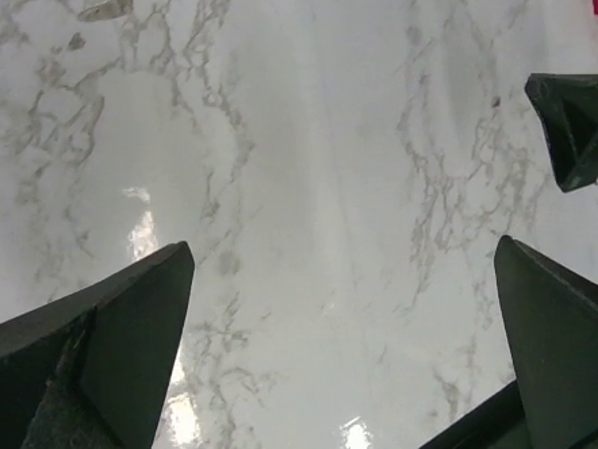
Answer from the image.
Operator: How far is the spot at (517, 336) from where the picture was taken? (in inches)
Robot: 5.1 in.
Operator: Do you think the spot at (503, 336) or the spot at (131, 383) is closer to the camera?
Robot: The spot at (131, 383).
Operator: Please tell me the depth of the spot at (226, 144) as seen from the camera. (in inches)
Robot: 10.9 in.
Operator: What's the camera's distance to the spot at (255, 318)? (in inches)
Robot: 11.6 in.
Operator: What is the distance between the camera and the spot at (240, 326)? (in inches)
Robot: 11.4 in.
